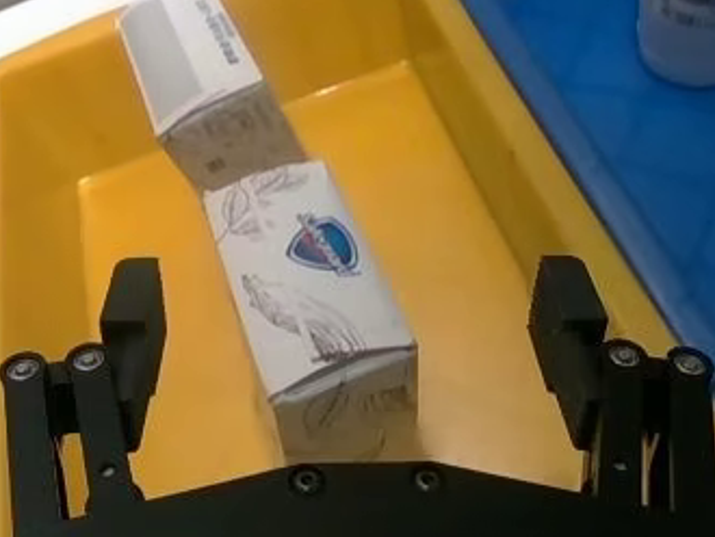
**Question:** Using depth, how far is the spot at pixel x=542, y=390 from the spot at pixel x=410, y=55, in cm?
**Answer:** 15.8

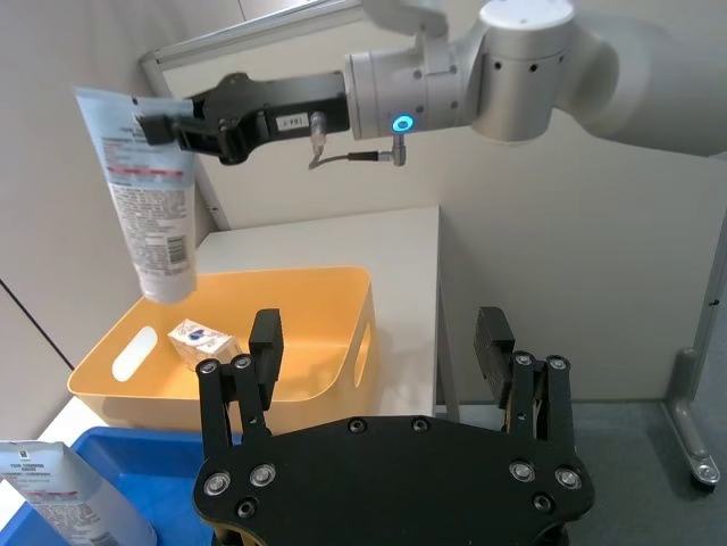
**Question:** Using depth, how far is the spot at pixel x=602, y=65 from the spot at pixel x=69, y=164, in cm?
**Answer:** 62.8

